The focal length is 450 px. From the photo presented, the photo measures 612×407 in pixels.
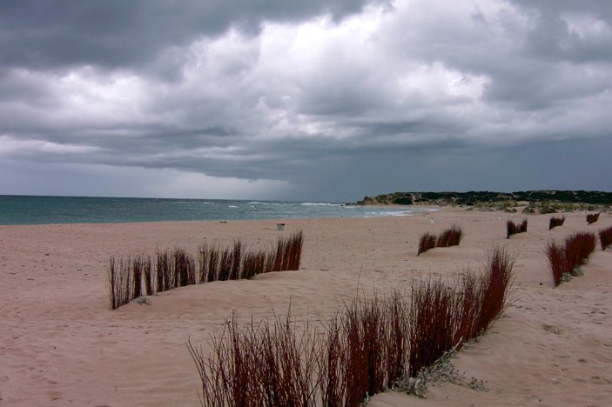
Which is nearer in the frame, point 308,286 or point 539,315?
point 539,315

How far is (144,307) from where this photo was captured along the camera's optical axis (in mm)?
7942

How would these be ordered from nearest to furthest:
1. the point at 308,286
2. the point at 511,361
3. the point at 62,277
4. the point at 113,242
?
the point at 511,361, the point at 308,286, the point at 62,277, the point at 113,242

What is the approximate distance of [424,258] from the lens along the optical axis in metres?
14.4

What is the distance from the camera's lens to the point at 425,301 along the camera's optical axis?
15.3 ft

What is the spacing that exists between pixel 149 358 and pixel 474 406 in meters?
3.56

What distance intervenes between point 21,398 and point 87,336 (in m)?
2.01

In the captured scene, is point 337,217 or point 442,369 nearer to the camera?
point 442,369

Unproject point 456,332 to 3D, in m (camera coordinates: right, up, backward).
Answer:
(1.69, -1.46, -5.04)

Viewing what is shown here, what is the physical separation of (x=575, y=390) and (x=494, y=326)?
181 cm

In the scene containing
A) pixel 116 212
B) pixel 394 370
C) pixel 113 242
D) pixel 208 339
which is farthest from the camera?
pixel 116 212

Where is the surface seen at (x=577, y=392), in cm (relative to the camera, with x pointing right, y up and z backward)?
(253, -176, -413)

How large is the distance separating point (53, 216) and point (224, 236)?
28.7 meters

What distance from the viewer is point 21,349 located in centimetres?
575

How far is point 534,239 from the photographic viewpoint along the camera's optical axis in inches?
777

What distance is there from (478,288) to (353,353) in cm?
342

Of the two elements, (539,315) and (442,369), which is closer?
(442,369)

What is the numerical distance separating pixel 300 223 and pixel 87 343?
27.2 meters

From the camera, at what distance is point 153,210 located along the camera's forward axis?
63566 millimetres

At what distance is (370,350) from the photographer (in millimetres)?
3725

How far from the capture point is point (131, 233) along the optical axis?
24.2 m

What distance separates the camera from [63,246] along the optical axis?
714 inches

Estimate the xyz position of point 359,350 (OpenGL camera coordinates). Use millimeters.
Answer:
(423, -1155, -3528)
